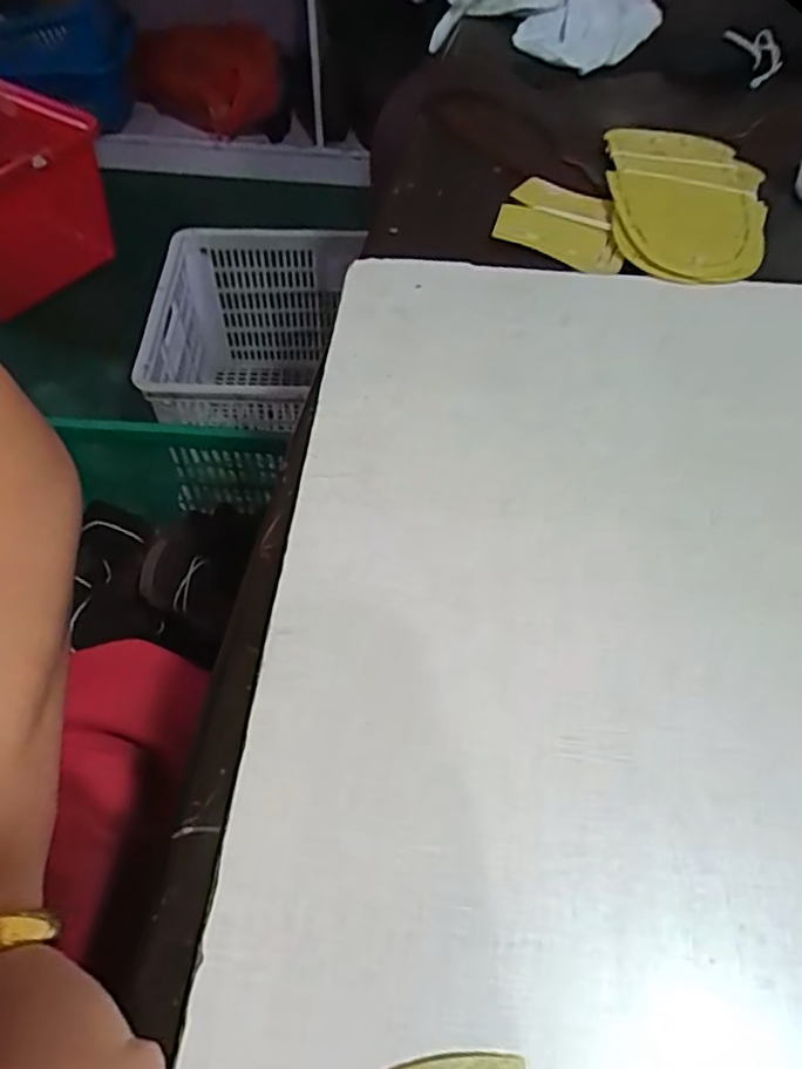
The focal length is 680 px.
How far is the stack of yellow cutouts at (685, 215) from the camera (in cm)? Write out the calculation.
Endpoints: (611, 210), (767, 210)
Real size ≈ 10.3 cm
Size in the image = 767 − 611 = 156 px
Depth = focal length × real size ÷ size in the image = 680 × 10.3 ÷ 156 = 44.9 cm
